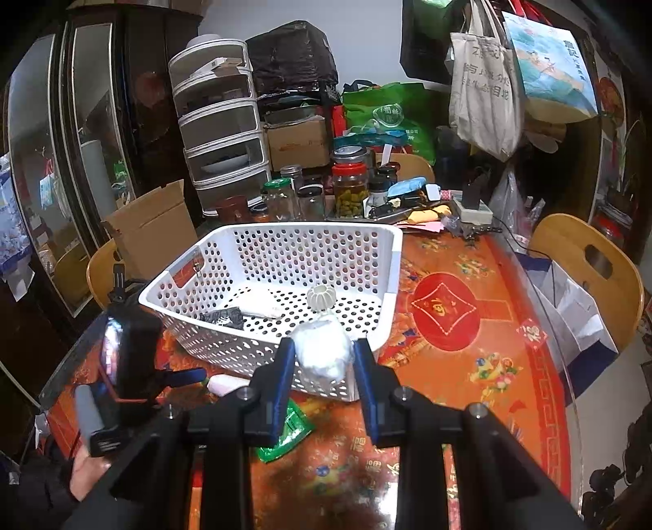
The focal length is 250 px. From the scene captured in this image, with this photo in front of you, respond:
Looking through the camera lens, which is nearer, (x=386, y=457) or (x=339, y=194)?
(x=386, y=457)

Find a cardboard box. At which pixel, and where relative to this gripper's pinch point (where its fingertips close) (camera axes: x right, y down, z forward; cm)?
[150, 228], offset (-42.5, -16.4, 37.2)

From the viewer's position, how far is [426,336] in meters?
0.315

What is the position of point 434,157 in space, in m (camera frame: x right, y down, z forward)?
(0.484, -0.532, 0.914)

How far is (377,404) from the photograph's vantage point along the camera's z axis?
7.2 cm

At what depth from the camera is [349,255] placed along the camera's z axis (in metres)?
0.360

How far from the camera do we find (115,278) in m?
0.431

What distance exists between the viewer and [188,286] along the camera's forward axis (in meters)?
0.341

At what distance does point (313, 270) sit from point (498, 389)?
1.043 feet

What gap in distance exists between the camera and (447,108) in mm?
860

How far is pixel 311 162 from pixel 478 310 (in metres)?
0.872

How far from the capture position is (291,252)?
0.392 meters

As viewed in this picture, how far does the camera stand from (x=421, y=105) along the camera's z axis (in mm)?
798

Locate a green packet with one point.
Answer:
[285, 432]

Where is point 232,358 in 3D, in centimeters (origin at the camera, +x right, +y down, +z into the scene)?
(-9.7, 8.4, 24.6)

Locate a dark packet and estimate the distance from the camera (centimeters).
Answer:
[224, 318], 33.5 centimeters

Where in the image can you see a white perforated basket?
(390, 261)

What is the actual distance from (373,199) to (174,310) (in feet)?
1.678

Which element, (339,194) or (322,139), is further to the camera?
(322,139)

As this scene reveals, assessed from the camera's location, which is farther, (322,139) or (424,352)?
(322,139)

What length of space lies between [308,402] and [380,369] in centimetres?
20.9

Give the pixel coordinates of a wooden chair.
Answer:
[587,261]
